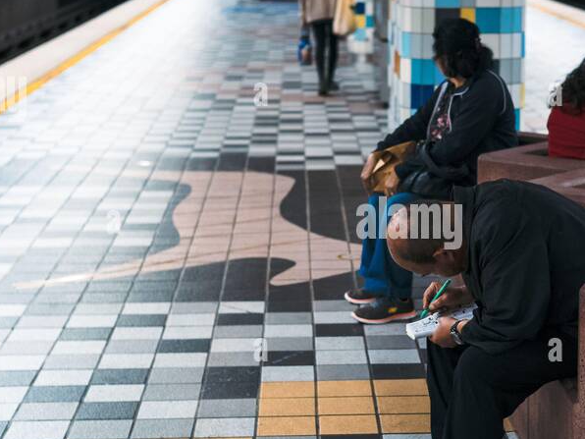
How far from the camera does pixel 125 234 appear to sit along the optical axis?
766cm

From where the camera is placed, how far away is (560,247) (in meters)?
3.49

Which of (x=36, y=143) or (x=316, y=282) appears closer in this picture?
(x=316, y=282)

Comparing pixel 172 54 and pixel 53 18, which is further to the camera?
pixel 53 18

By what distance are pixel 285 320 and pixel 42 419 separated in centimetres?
148

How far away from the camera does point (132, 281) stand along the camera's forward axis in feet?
21.8

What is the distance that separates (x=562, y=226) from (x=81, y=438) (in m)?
1.97

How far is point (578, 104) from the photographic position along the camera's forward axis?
498 centimetres

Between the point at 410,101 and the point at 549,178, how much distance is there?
3311mm

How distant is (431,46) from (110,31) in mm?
13193

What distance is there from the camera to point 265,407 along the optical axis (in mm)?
4841

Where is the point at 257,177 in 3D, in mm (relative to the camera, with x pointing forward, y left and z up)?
(9281, 244, 298)

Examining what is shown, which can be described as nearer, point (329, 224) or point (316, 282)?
point (316, 282)

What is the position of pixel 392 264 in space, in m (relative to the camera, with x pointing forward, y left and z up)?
(5.94, -0.46, -0.21)

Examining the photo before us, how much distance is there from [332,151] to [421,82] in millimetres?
2379

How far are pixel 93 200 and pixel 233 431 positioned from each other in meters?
4.22

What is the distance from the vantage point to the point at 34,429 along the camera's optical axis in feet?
15.3

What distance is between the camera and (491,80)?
214 inches

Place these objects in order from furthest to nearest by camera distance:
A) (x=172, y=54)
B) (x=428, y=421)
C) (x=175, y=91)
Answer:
(x=172, y=54), (x=175, y=91), (x=428, y=421)

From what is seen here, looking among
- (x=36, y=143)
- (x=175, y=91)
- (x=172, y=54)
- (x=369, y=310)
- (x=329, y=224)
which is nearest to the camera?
(x=369, y=310)

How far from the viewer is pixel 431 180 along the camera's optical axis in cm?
555

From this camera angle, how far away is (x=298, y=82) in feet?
48.3

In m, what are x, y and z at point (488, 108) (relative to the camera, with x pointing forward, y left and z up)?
(5.42, -0.82, 0.47)
